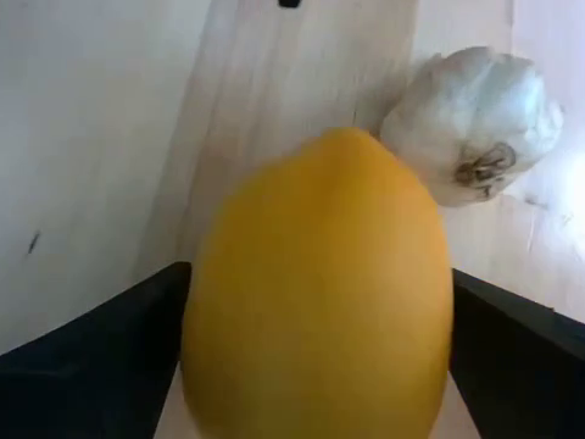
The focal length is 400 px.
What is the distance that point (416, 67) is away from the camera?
0.153 metres

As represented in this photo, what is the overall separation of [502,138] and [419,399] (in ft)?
0.221

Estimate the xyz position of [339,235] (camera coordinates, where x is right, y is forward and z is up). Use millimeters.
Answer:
(9, 75, -3)

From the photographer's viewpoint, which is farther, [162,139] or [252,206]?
[162,139]

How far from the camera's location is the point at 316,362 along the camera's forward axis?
0.070m

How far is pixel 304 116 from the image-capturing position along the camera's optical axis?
0.134 m

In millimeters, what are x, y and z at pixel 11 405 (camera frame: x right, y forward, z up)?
(-32, 43, -21)

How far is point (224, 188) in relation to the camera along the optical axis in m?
0.120

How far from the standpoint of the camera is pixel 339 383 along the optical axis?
0.070 metres

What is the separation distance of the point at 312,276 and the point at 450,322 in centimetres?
3.3

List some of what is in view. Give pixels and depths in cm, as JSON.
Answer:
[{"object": "yellow lemon", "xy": [317, 206], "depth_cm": 7.8}, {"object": "white garlic", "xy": [478, 116], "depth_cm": 10.0}]

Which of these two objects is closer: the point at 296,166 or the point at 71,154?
the point at 296,166

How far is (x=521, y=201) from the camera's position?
15.3 centimetres

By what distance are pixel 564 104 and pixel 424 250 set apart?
141mm

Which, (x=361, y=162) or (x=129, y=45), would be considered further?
(x=129, y=45)

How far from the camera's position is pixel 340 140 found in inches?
3.65

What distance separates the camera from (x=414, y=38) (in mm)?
157

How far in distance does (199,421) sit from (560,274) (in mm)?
141
